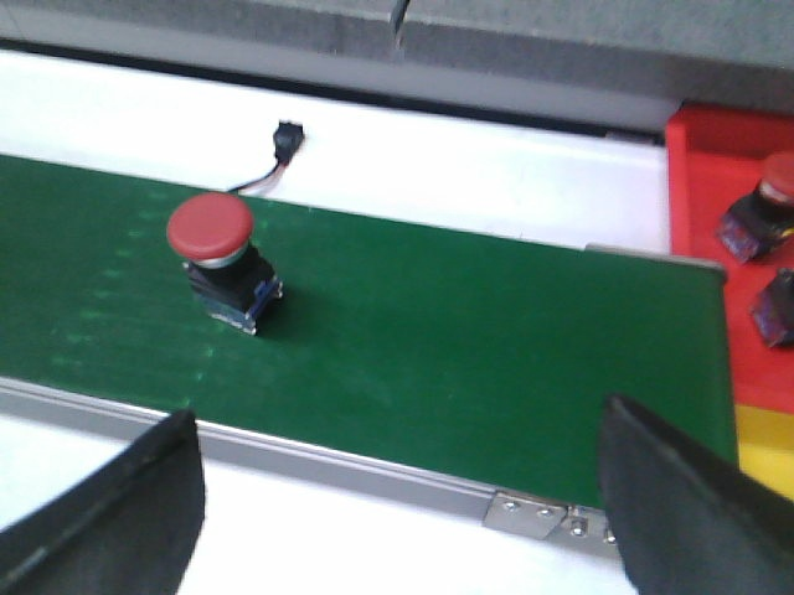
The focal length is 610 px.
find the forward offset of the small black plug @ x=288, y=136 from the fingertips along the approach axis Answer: About 16.1 inches
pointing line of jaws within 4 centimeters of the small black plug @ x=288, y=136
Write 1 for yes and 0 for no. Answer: 0
